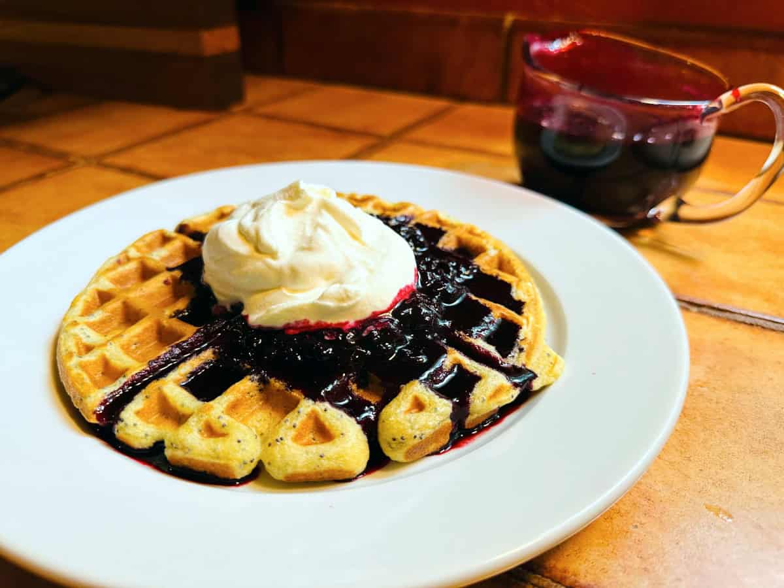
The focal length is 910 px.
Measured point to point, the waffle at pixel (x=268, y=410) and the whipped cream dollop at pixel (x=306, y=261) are 0.054 m apart.
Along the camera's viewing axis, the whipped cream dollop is 0.323 m out.
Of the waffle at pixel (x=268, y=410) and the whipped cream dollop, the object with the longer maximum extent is the waffle.
